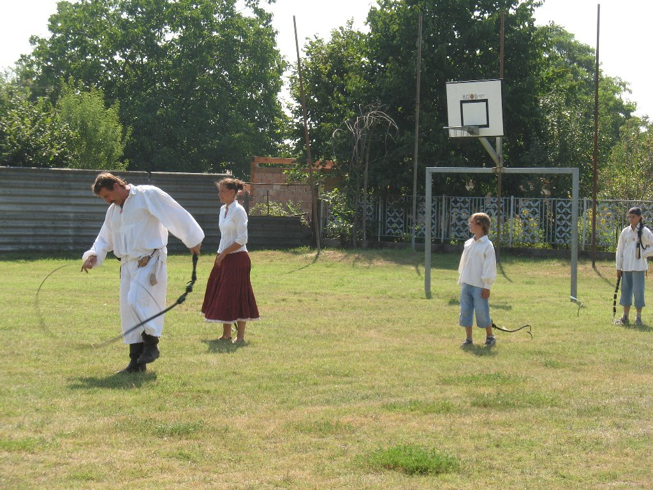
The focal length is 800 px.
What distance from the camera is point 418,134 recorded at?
942 inches

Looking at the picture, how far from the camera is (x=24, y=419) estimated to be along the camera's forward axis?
19.1 feet

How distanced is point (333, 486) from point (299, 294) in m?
10.2

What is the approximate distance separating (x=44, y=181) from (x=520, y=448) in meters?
18.7

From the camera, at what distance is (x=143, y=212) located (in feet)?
25.1

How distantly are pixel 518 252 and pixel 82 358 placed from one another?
56.0 feet

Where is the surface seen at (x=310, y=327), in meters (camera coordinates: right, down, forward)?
(-0.21, 1.11, 10.73)

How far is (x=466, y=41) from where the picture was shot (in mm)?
25219

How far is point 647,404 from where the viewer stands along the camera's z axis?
6.54 meters

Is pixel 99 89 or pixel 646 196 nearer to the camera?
pixel 646 196

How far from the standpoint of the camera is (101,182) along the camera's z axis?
24.5 feet

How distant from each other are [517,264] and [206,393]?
1618 centimetres

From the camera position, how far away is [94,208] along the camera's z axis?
2198cm

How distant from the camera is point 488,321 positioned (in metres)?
9.53

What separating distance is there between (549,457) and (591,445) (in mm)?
450

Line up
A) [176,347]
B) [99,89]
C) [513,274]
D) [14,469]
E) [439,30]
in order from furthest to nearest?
[99,89], [439,30], [513,274], [176,347], [14,469]

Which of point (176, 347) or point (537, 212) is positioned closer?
point (176, 347)

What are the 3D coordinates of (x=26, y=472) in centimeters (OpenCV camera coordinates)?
(-176, 133, 468)

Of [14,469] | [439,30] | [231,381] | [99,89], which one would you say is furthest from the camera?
[99,89]

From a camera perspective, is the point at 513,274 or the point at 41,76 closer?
the point at 513,274

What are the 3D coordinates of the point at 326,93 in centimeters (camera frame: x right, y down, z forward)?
(-1, -539, 2836)

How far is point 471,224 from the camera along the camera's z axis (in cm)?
968

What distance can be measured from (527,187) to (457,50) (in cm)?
493
